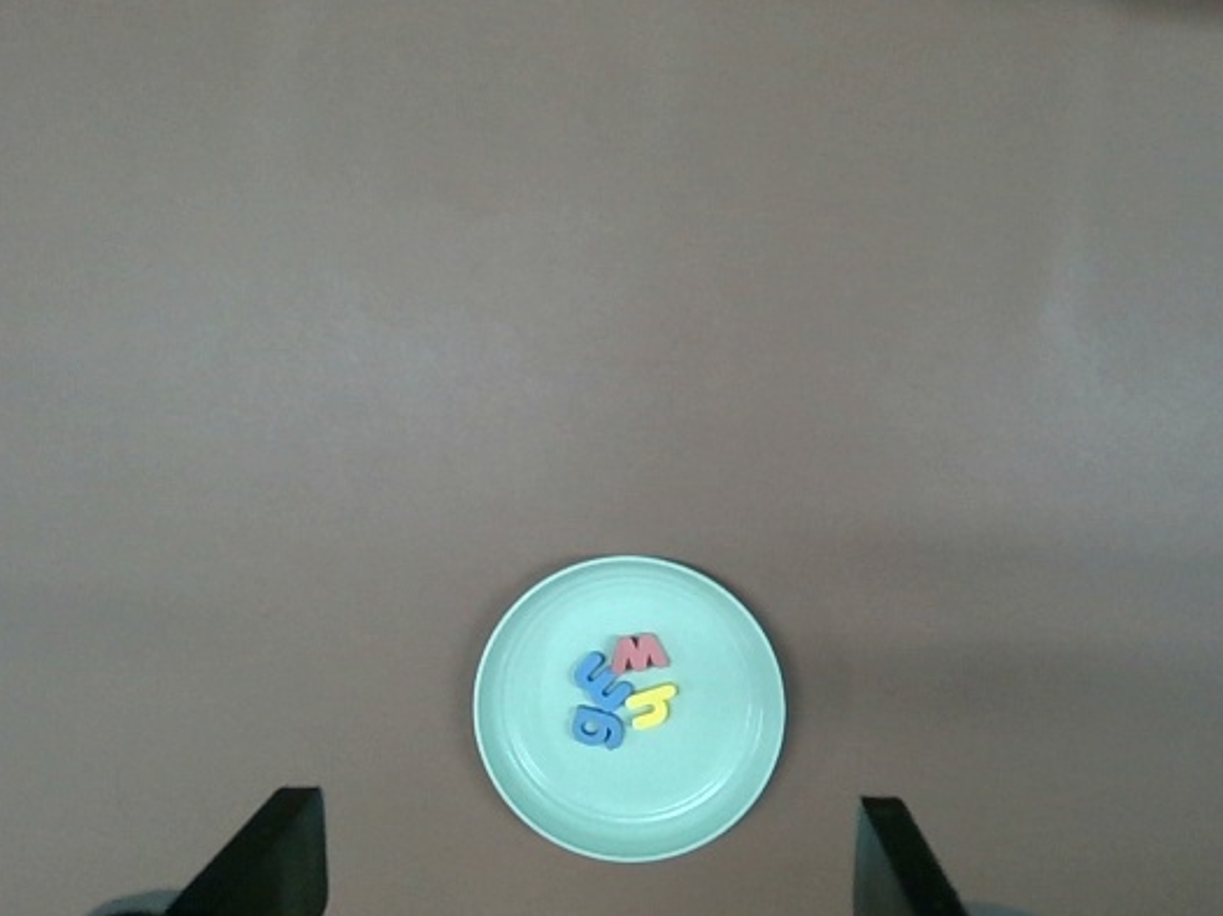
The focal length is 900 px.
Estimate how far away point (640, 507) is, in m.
0.595
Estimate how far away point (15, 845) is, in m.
0.614
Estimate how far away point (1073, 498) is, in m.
0.590
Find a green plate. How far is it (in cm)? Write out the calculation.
Position in the image: (645, 798)
Opposite edges: (475, 709), (784, 709)
Span in pixels = 784 - 475 = 309 px
Physical span ≈ 20.0 cm
Depth = focal length × physical span / span in pixels = 900 × 20.0 / 309 = 58.3 cm
